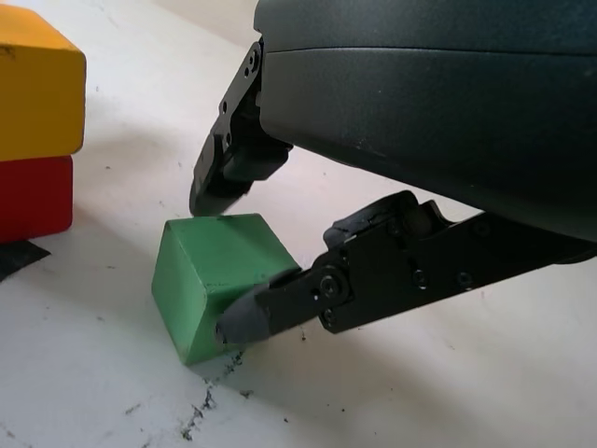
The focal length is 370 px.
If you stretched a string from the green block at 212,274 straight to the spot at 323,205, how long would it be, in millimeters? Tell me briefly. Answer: About 201 millimeters.
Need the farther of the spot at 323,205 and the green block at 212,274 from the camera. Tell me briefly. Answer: the spot at 323,205
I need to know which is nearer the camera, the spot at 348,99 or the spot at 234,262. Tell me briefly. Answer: The spot at 348,99, it seems.
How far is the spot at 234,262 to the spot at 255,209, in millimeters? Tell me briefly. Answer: roughly 137 millimeters
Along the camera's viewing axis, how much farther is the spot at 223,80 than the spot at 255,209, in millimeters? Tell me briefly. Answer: Around 215 millimeters deeper.
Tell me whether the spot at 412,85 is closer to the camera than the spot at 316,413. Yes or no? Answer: Yes
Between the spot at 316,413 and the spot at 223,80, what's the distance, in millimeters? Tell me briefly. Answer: Looks like 446 millimeters.
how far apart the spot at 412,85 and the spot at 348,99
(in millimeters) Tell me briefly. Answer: 14 millimeters or so.
